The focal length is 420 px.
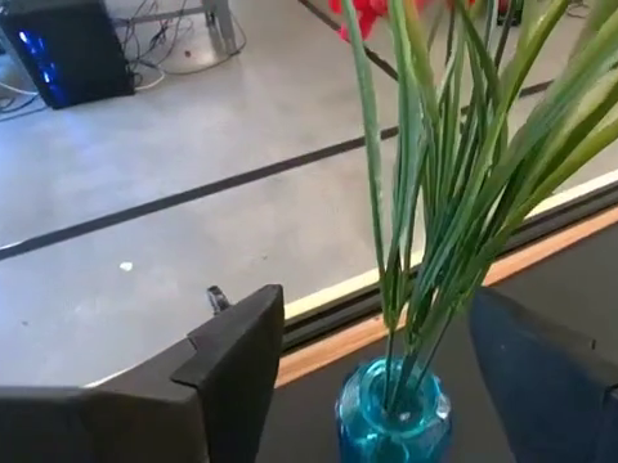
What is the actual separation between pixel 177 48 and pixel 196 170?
146.3 cm

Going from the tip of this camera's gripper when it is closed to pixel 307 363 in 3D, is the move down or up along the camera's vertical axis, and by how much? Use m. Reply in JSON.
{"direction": "down", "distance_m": 0.084}

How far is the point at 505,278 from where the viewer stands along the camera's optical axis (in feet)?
1.206

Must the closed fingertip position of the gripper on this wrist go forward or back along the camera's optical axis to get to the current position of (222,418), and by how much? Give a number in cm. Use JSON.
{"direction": "back", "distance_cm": 4.1}

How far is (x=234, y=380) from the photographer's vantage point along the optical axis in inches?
2.83

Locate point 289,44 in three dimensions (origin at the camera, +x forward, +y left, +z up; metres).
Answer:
(2.983, 0.136, 1.328)

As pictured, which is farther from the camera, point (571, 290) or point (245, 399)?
point (571, 290)

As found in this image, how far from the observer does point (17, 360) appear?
141.5 centimetres

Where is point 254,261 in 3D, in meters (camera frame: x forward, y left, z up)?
(1.602, 0.203, -0.115)

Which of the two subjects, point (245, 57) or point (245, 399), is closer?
point (245, 399)

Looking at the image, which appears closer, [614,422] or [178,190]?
[614,422]

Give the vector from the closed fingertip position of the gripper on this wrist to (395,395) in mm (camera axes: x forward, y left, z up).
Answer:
(66, -18, -50)

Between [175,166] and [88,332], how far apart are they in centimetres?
91.2

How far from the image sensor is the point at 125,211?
1885 mm

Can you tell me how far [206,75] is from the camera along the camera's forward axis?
9.007 ft

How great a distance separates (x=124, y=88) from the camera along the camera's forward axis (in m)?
2.639

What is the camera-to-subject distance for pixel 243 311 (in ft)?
0.287

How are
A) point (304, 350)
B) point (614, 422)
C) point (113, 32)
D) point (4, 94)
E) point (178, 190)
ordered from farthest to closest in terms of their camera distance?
point (4, 94), point (113, 32), point (178, 190), point (304, 350), point (614, 422)

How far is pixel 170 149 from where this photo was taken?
219.0 cm

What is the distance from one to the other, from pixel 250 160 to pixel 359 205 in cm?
62.8

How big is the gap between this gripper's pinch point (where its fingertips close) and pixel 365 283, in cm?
25.6

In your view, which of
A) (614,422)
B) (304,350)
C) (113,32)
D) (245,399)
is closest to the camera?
(614,422)

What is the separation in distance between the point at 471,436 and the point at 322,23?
338.2 centimetres

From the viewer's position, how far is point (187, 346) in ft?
0.239

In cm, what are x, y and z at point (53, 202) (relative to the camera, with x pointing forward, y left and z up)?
(198.4, 115.5, 13.1)

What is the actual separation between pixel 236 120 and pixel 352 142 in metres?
0.675

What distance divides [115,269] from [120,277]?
51 mm
